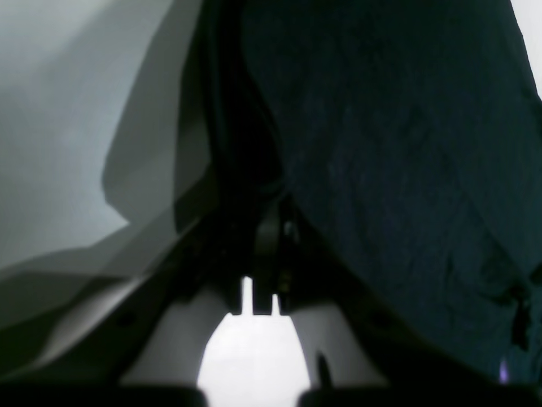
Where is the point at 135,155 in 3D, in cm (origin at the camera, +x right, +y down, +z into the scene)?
(-4.5, -1.6, 10.0)

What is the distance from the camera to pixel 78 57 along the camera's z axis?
86 millimetres

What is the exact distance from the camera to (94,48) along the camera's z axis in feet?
0.291

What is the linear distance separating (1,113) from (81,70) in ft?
0.079

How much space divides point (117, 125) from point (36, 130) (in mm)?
22

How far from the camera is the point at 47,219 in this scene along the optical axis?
8.6cm

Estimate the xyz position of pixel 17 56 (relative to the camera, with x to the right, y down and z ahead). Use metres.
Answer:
(-0.067, -0.039, 0.078)

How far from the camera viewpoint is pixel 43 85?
8.2 centimetres

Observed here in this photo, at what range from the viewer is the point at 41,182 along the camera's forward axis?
84 mm

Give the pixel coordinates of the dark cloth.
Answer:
(396,141)

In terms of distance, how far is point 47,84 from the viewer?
0.270ft

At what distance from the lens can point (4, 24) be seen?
2.96 inches

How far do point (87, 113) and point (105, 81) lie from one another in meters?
0.011

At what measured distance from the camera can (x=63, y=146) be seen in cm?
8.7
